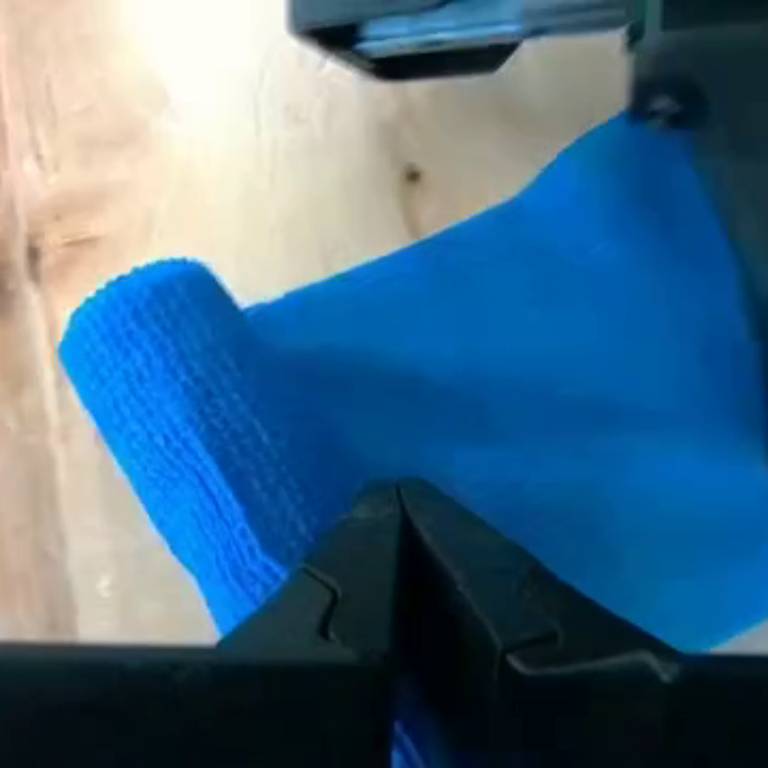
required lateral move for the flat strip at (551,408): Right.
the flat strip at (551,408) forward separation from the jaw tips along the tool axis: 0.6 centimetres.
